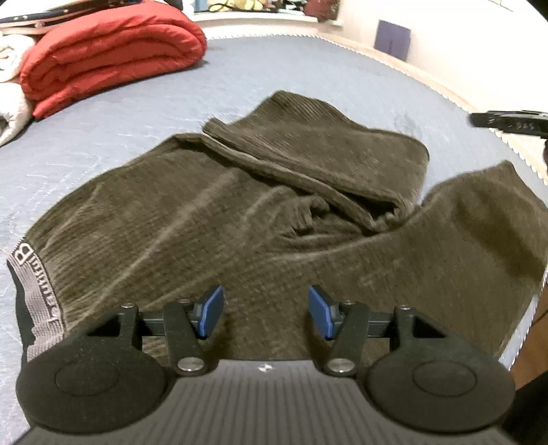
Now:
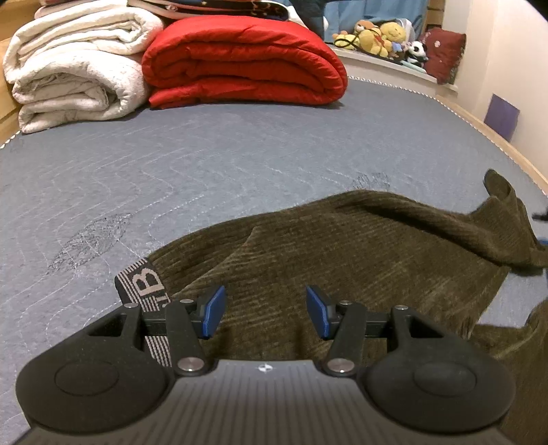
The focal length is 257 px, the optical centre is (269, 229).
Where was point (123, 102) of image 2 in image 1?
[11, 123]
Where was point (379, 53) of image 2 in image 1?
[253, 7]
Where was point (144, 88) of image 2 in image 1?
[26, 105]
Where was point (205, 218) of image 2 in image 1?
[69, 191]
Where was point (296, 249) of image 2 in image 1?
[130, 188]
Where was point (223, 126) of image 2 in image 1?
[91, 114]
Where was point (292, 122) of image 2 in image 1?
[152, 90]
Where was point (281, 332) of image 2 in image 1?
[111, 255]
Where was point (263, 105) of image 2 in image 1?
[129, 85]
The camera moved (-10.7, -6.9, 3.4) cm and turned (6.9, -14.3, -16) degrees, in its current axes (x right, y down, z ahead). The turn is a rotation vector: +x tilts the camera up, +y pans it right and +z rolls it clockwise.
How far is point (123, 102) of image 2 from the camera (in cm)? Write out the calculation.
Match in image 1: (11, 123)
Lens distortion: too large to triangulate
Estimated depth ≈ 51.6 cm
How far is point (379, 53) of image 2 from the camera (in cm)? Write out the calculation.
Match in image 1: (253, 7)
Lens distortion: too large to triangulate
Estimated depth ≈ 108.0 cm
